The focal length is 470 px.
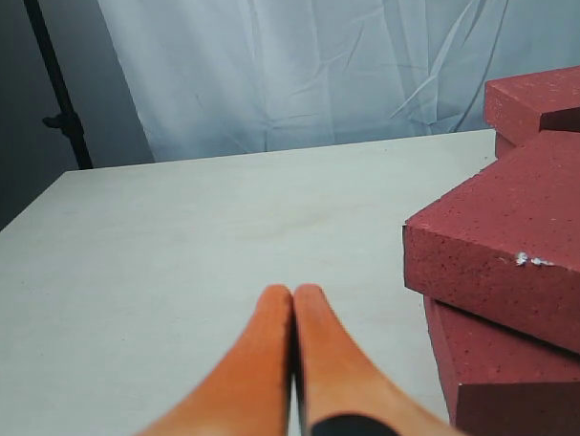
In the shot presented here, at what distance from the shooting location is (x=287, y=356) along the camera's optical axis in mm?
90

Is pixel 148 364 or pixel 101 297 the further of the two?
pixel 101 297

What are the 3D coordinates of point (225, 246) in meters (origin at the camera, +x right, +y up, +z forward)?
(-0.070, -0.030, 0.507)

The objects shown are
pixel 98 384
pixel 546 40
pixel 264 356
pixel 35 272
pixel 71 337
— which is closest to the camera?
pixel 264 356

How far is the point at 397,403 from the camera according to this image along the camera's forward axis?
69 millimetres

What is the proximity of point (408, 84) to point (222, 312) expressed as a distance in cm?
43.6

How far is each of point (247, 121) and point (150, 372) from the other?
1.457 ft

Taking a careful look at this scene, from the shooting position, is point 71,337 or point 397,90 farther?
point 397,90

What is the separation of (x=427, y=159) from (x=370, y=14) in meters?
0.208

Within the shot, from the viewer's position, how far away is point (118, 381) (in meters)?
0.367

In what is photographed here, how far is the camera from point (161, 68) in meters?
0.693

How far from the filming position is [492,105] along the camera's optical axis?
1.801 ft

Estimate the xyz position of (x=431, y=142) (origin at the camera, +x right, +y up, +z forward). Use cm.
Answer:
(19.8, 10.5, 65.9)

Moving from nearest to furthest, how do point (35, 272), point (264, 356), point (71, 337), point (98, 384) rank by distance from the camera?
point (264, 356)
point (98, 384)
point (71, 337)
point (35, 272)

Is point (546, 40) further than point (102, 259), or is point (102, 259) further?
point (546, 40)

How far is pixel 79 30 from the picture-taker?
2.355ft

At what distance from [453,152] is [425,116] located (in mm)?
93

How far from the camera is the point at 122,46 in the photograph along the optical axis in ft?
2.239

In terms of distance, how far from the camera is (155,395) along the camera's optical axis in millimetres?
351

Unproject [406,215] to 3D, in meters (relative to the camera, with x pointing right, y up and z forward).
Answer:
(0.125, 0.003, 0.506)

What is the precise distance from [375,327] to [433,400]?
0.243ft

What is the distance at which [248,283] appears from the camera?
1.465 feet

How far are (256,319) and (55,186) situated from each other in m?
0.708
